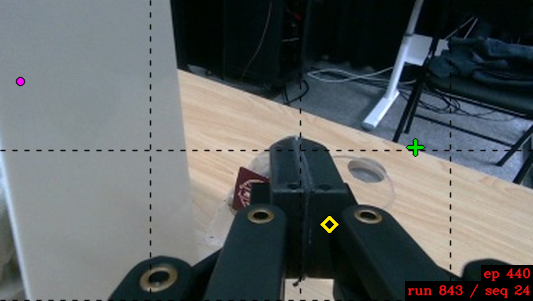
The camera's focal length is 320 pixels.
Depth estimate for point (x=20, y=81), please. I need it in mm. approximately 88 mm
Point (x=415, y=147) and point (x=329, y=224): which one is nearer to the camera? point (x=329, y=224)
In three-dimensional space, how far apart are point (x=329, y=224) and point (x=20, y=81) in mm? approximately 94 mm
